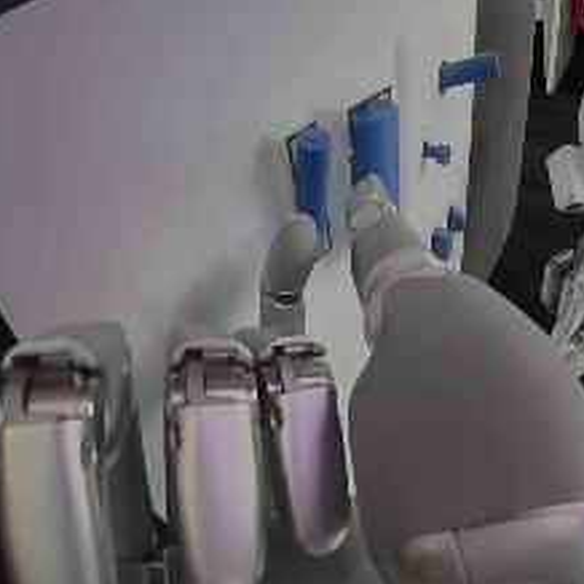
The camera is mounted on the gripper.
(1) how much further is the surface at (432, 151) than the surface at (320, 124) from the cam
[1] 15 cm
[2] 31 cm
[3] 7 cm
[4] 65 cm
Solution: [3] 7 cm
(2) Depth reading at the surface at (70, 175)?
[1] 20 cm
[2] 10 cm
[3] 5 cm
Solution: [2] 10 cm
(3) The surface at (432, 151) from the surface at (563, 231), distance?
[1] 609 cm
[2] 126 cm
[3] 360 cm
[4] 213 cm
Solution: [2] 126 cm
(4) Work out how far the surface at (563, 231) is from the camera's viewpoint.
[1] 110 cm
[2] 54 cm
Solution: [1] 110 cm
